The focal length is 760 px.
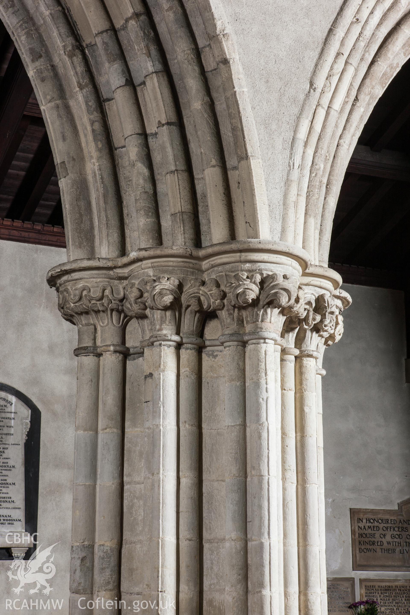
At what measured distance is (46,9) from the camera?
10.8ft

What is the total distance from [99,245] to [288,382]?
38.9 inches

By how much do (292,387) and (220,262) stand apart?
63cm

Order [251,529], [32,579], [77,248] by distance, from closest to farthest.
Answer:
[251,529], [77,248], [32,579]

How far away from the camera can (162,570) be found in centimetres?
274

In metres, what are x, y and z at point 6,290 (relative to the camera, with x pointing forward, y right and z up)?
(6.71, -1.77, 0.15)

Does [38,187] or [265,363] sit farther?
[38,187]

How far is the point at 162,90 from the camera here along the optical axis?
3.16 metres

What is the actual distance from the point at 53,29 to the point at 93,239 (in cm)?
93

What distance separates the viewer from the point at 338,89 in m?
3.35

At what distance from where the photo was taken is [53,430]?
6578mm

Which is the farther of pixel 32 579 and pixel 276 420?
pixel 32 579

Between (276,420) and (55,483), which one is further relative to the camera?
(55,483)

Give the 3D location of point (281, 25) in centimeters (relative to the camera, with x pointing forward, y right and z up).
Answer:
(329, 33, 122)

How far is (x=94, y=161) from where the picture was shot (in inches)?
129

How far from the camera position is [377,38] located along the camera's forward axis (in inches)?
138

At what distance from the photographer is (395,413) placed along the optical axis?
8.02 m

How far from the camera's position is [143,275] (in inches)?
119

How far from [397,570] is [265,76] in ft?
19.5

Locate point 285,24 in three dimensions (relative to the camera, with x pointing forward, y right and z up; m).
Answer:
(3.29, 0.35, 1.23)

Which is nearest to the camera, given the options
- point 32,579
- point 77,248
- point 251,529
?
point 251,529

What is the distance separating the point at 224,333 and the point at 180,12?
134 centimetres

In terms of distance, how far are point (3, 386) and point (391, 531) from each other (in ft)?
13.6
